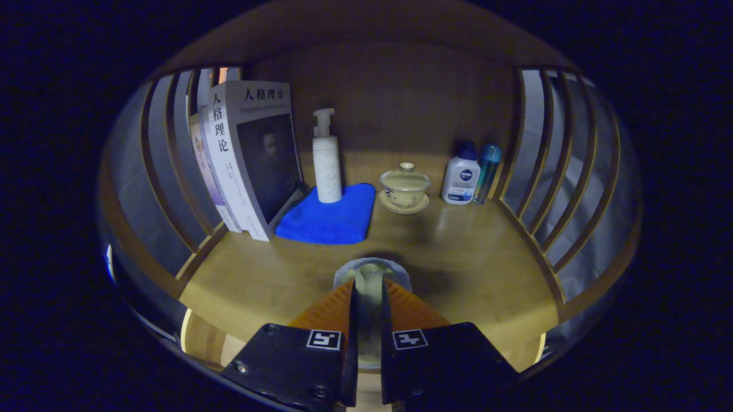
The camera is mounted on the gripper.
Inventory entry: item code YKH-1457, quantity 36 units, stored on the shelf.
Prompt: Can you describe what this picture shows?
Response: A gripper reaches toward a wooden shelf with slatted sides that holds books, a blue cloth, a few bottles and a lidded cup on a saucer.

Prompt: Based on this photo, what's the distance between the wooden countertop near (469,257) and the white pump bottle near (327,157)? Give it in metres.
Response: Around 0.271 metres, point to point.

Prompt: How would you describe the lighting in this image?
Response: Dim, with very dark edges

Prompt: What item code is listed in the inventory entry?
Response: The item code listed is YKH-1457.

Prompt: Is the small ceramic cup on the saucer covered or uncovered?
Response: The cup is covered with its lid.

